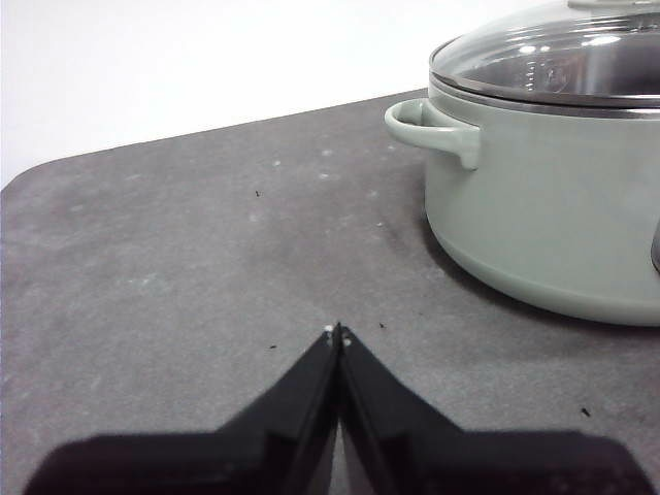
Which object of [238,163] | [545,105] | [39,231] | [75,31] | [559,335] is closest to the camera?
[545,105]

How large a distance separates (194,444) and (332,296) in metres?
0.284

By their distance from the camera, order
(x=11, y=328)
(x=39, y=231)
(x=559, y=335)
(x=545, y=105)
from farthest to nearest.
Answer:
(x=39, y=231), (x=11, y=328), (x=559, y=335), (x=545, y=105)

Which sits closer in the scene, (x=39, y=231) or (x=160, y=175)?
(x=39, y=231)

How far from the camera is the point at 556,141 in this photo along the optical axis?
224mm

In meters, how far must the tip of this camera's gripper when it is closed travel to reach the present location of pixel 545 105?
0.162

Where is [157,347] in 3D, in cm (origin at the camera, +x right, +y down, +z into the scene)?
(-12.2, 6.7, 31.7)

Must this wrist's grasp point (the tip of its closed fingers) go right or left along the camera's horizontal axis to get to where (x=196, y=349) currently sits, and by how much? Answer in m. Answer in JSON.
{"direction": "left", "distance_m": 0.093}

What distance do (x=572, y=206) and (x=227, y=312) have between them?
0.232 meters

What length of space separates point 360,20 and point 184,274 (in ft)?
1.663

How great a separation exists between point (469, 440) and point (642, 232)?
214 millimetres

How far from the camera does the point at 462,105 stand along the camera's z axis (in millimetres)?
261

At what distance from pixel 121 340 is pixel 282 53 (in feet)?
1.704

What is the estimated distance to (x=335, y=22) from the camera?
69.7 cm

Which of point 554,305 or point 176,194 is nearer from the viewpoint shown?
point 554,305

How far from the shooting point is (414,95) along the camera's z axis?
29.03 inches

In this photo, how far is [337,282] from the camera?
0.352m

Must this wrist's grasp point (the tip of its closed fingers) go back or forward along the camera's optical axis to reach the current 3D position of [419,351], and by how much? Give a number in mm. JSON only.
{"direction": "forward", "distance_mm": 151}

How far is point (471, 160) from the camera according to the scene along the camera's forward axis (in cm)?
26.3

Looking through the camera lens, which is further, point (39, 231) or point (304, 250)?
point (39, 231)

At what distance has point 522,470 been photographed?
5.2 cm

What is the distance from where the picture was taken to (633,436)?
22.1 centimetres

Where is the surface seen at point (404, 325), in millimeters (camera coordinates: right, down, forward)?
(44, 50, 304)

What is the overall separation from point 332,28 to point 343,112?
127 millimetres

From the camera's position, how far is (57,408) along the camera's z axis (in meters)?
0.283

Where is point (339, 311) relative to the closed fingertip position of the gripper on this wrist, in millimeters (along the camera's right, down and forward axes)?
(2, 17, 191)

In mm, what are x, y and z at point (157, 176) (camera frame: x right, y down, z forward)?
(-225, -89, 586)
